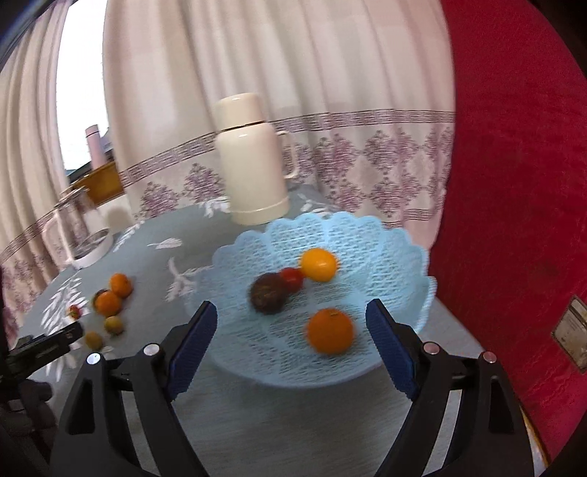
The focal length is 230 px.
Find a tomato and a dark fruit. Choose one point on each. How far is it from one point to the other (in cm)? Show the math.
Tomato: at (292, 275), depth: about 23.6 cm
Dark fruit: at (270, 292), depth: about 21.3 cm
Gap across the image: about 2.5 cm
Depth gap = 23.6 - 21.3 = 2.3 cm
Total distance = sqrt(gap across the image^2 + depth gap^2) = sqrt(2.5^2 + 2.3^2) = 3.4 cm
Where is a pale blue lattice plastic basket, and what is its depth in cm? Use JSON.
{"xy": [380, 264], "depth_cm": 22.6}
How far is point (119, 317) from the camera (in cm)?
23.9
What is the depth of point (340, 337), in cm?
15.6
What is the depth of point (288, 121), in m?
0.593
